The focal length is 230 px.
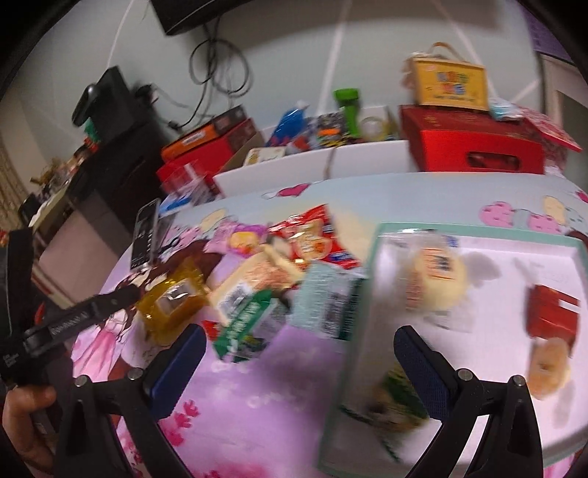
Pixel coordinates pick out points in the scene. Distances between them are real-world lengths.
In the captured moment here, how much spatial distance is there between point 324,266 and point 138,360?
28.3cm

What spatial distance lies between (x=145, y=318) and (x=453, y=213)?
0.406 metres

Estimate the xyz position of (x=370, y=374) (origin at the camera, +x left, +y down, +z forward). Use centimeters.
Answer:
(-5.8, 9.2, 15.8)

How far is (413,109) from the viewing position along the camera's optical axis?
42.4 centimetres

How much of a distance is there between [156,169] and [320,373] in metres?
0.807

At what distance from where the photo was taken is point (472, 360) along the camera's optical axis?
129 mm

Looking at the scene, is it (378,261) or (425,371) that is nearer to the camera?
(425,371)

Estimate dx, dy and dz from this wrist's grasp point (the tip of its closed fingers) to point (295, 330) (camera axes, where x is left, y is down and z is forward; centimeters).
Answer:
(0.3, 3.1, 7.9)

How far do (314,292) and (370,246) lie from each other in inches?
3.84

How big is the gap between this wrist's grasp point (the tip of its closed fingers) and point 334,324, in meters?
0.053

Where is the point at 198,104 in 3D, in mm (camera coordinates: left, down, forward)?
(346, -538, 593)

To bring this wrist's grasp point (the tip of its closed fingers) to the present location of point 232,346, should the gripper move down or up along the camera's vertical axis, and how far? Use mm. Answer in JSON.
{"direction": "down", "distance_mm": 36}

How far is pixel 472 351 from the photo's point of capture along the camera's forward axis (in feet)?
0.439

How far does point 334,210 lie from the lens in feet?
1.013

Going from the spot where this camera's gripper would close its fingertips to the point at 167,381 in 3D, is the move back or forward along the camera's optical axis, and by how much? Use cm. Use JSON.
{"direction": "back", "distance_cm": 6.4}

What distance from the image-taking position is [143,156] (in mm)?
584

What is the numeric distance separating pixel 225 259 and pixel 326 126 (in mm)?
456

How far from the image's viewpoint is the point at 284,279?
22.2 cm

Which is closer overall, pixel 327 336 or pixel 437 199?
pixel 327 336

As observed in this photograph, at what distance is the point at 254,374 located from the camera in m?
0.188

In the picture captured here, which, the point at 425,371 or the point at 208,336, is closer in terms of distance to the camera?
the point at 425,371

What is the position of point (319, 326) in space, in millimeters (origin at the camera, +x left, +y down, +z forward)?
(-17, 55, 179)

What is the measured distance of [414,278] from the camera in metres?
0.154

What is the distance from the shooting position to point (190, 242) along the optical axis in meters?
0.376

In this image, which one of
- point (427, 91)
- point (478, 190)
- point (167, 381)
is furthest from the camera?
point (427, 91)

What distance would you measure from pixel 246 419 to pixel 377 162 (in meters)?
0.418

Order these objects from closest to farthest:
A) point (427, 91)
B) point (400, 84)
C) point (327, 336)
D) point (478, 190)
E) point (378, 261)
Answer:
point (327, 336) < point (378, 261) < point (478, 190) < point (427, 91) < point (400, 84)
